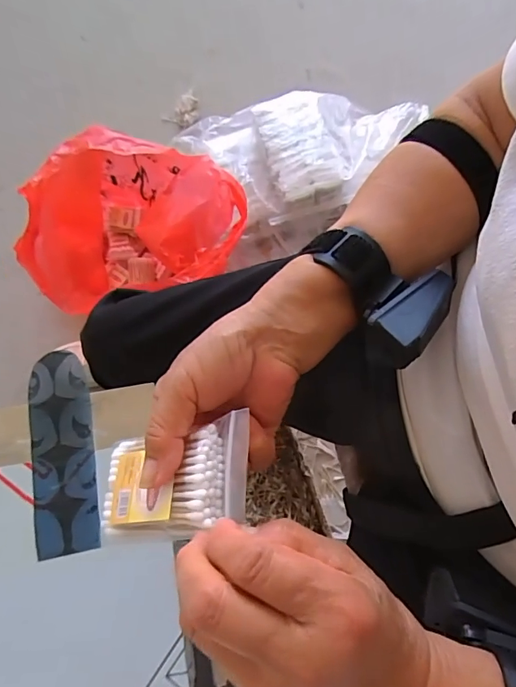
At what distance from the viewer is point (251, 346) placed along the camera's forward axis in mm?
246

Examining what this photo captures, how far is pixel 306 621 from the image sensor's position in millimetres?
166

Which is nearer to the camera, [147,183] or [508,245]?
[508,245]

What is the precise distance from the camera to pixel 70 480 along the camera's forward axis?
42.1 centimetres

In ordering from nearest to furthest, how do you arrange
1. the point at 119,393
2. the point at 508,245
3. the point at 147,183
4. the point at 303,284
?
the point at 508,245
the point at 303,284
the point at 119,393
the point at 147,183

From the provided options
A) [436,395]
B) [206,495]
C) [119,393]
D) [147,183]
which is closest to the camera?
[206,495]

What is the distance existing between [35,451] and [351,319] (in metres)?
0.340

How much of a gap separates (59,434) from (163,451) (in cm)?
25.4

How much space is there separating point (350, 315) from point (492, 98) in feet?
0.515

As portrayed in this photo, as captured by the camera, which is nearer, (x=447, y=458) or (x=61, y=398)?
(x=447, y=458)

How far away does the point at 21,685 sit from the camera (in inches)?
14.94

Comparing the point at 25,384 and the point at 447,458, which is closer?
the point at 447,458

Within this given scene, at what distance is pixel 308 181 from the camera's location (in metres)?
0.755

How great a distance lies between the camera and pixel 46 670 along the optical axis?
0.384 meters

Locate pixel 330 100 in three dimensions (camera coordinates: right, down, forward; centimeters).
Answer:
(13.2, -44.3, 79.5)

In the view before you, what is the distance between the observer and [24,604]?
39.5cm

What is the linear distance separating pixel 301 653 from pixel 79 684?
12.97 inches

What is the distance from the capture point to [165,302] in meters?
0.434

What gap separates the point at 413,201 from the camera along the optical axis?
0.264 metres

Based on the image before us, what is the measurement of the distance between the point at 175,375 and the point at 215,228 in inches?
23.46

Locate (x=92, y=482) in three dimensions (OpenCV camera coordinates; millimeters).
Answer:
(-157, 133, 421)

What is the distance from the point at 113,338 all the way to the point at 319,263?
0.830 feet

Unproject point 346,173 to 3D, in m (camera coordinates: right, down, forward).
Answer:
(0.155, -0.299, 0.765)
